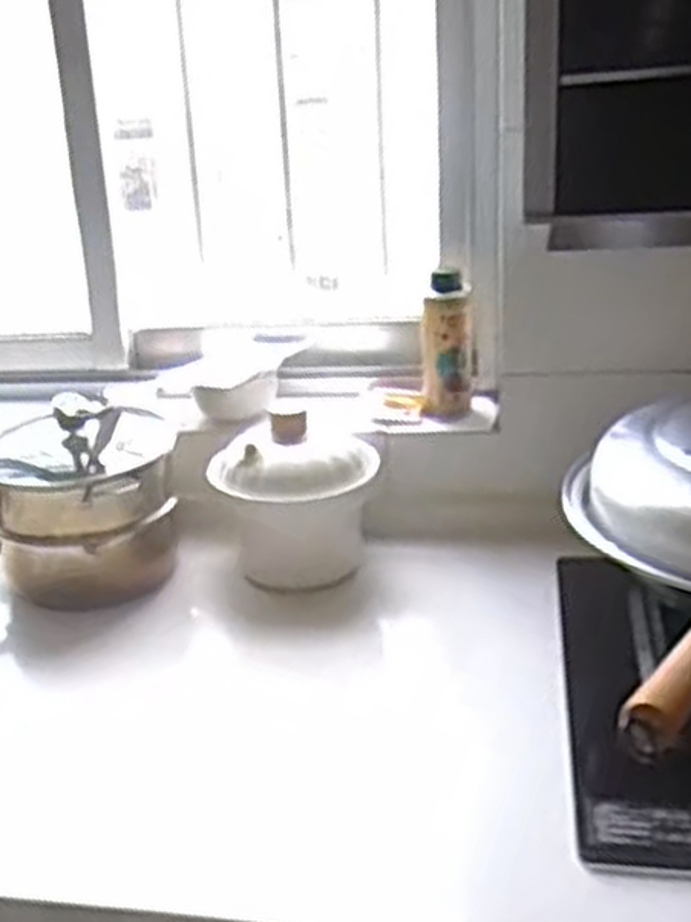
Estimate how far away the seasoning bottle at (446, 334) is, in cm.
127.8
